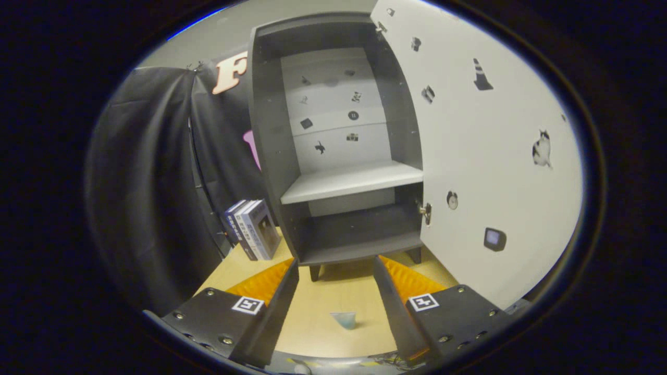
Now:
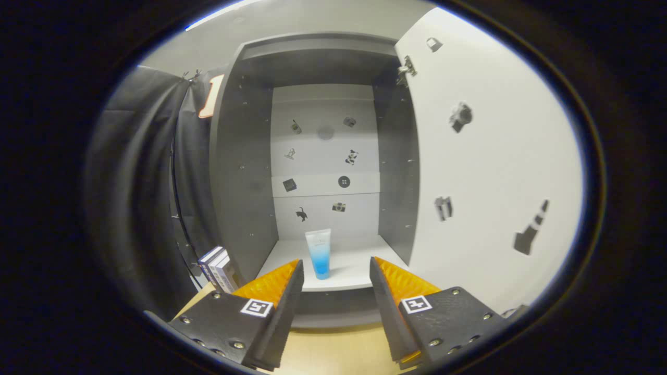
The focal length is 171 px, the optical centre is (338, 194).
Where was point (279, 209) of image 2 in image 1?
[299, 146]
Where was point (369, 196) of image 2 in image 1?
[377, 126]
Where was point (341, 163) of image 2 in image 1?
[348, 102]
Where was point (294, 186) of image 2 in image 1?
[310, 124]
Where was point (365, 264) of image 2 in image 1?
[382, 172]
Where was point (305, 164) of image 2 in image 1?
[318, 106]
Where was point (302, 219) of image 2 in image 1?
[321, 151]
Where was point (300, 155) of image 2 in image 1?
[312, 100]
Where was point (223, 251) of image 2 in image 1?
[248, 202]
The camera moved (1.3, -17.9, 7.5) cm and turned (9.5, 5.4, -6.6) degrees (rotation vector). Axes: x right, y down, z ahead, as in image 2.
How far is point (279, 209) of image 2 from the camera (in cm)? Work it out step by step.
Match in image 1: (299, 146)
Lens distortion: too large to triangulate
Depth by eye ≈ 54.0 cm
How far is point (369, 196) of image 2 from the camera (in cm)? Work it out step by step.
Match in image 1: (377, 126)
Lens distortion: too large to triangulate
Depth by eye ≈ 55.8 cm
